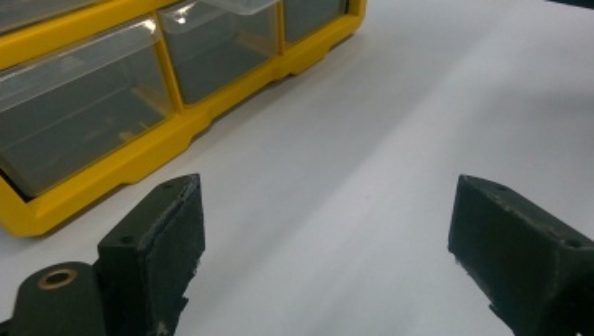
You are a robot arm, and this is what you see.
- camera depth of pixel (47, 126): 21.6 centimeters
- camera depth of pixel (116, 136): 25.7 centimeters
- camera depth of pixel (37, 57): 19.2 centimeters
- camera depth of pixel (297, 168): 28.5 centimeters
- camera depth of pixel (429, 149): 29.9 centimeters
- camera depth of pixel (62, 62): 19.9 centimeters
